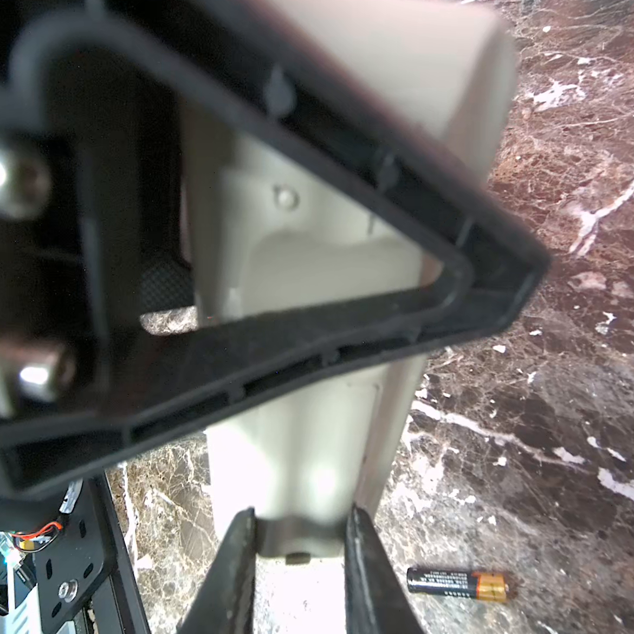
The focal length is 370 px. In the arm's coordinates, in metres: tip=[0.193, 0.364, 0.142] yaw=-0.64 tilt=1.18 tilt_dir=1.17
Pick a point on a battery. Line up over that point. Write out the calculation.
Battery: at (476, 585)
Spot straight below the gripper: (292, 529)
Gap right in the picture ≈ 0.026 m
Gap up in the picture ≈ -0.007 m
Picture right, in the arm's axes = (cos(yaw), sin(yaw)) = (cos(-0.64), sin(-0.64)) = (0.802, -0.597)
Picture up, in the arm's axes = (-sin(yaw), cos(yaw)) = (0.597, 0.802)
Move = gap right × picture right + gap up × picture up = 0.026 × (0.802, -0.597) + (-0.007) × (0.597, 0.802) = (0.017, -0.021) m
New position = tip + move = (0.193, 0.364) + (0.017, -0.021) = (0.210, 0.343) m
Length of the move = √(0.017² + (-0.021)²) = 0.027 m
Lined up before moving (within 0.02 m)? 0.027 ≥ 0.02, so no
